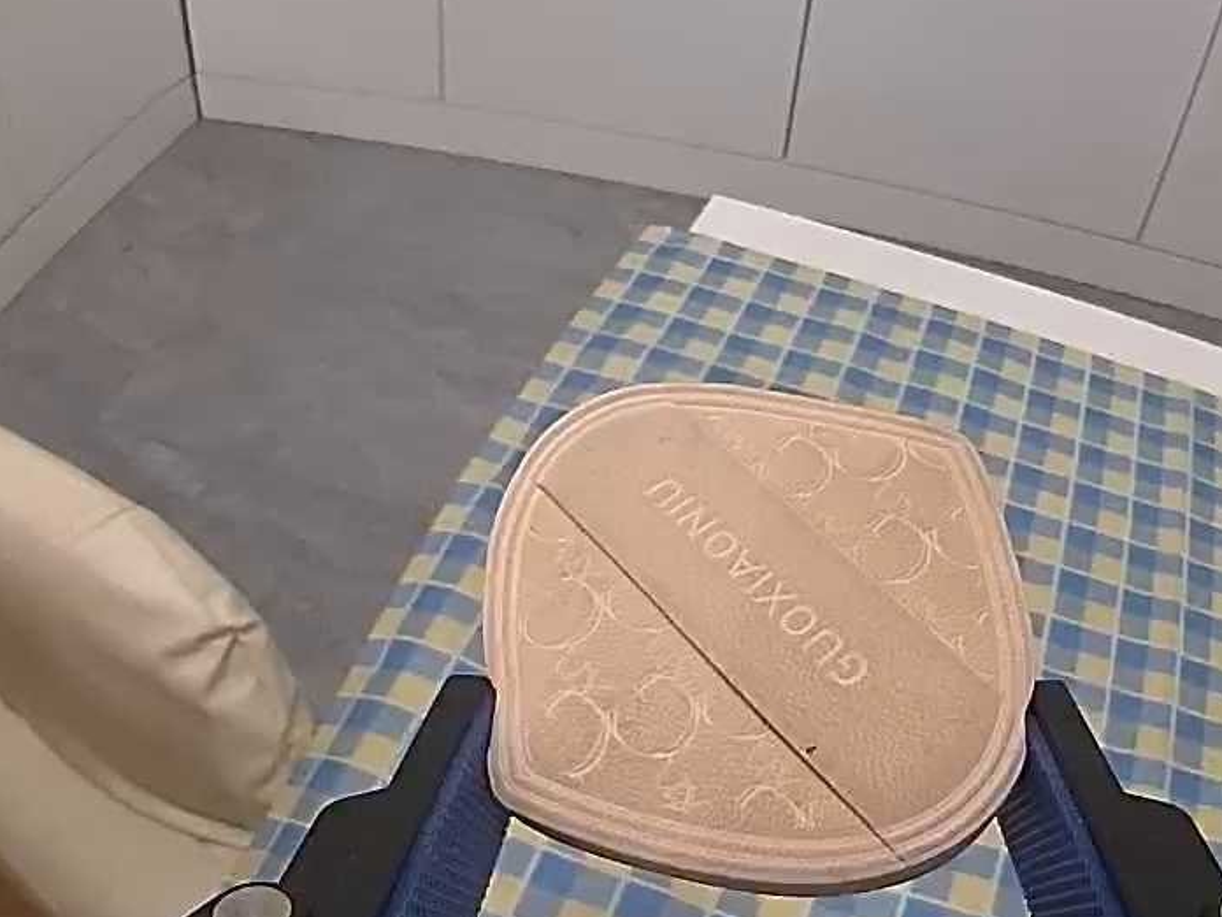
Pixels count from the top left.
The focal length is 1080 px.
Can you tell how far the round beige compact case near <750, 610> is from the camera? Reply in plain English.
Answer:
Looks like 11.8 cm.
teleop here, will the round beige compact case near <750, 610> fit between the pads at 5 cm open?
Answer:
No
